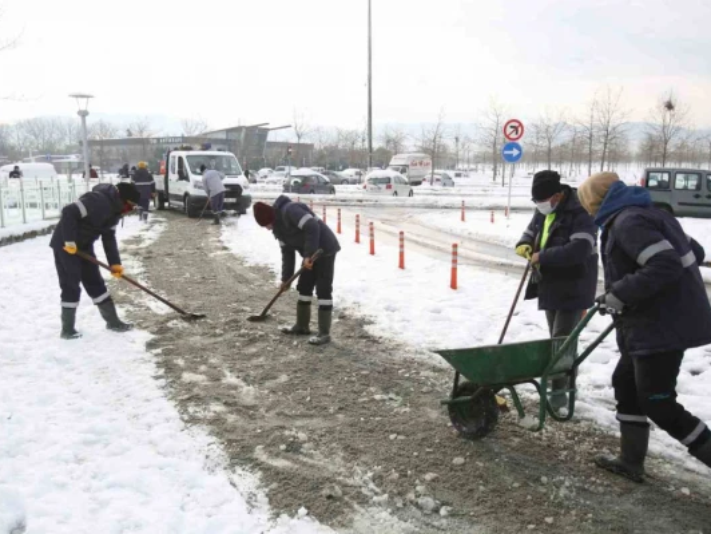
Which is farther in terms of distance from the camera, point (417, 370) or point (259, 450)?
point (417, 370)

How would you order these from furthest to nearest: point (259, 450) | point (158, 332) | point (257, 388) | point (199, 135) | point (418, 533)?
point (199, 135), point (158, 332), point (257, 388), point (259, 450), point (418, 533)

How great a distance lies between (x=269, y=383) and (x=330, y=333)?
5.23ft

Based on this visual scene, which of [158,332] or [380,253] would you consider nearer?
[158,332]

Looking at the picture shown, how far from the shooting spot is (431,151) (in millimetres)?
52943

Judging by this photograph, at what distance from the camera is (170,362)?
5768 millimetres

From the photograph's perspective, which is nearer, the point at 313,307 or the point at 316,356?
the point at 316,356

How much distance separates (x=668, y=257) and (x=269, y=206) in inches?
153

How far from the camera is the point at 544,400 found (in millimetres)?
3695

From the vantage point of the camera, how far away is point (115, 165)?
67619mm

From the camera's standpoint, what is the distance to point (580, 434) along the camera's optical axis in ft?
13.9

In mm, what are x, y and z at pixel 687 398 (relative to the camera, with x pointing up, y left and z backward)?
(-1063, -2695, -4768)

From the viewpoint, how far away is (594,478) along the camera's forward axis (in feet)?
11.9

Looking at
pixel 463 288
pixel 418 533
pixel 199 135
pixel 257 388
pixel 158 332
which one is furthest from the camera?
pixel 199 135

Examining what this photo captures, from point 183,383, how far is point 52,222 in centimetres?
1307

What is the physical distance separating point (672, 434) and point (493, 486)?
3.44ft

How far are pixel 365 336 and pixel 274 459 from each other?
290 cm

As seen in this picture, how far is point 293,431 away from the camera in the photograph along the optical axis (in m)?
4.30

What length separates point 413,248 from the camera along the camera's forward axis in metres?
13.4

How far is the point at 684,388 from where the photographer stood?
4.97 meters

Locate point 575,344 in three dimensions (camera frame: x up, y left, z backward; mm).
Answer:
(-507, -1437, -3833)

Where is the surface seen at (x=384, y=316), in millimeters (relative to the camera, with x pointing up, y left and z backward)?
(-635, -369, -7498)

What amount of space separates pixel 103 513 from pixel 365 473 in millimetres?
1547
